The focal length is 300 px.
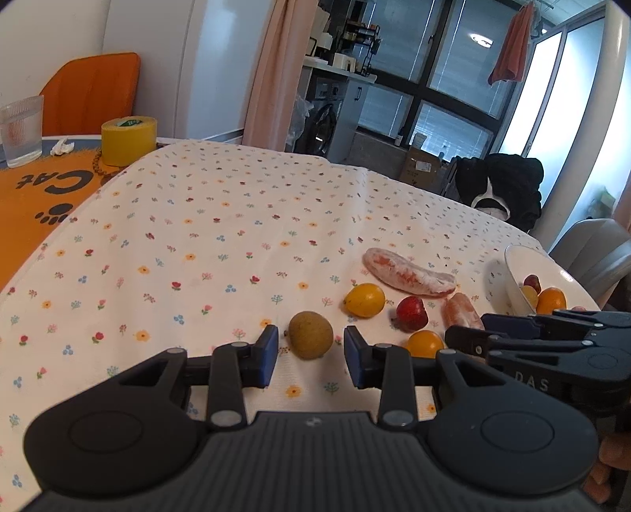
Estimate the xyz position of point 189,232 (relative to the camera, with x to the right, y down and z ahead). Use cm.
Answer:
(-10.2, -2.6, 22.9)

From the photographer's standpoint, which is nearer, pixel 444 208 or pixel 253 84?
pixel 444 208

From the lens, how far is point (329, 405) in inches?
5.69

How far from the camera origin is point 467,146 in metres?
2.332

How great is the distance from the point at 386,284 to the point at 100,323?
0.215 meters

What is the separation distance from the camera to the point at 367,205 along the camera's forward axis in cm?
35.7

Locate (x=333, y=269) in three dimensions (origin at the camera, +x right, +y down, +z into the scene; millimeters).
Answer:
(16, 5, 232)

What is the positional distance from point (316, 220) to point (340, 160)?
7.961 feet

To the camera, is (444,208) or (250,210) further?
(444,208)

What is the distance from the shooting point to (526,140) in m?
1.429

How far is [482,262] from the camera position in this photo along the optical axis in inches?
12.65

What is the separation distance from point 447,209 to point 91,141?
0.593 meters

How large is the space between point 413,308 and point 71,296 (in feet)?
0.766

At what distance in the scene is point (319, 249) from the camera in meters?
0.255

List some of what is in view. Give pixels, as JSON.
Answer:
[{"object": "ribbed clear glass", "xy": [21, 130]}]

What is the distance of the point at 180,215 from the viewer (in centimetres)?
24.4

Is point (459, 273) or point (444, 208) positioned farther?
point (444, 208)

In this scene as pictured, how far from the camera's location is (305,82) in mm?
1311
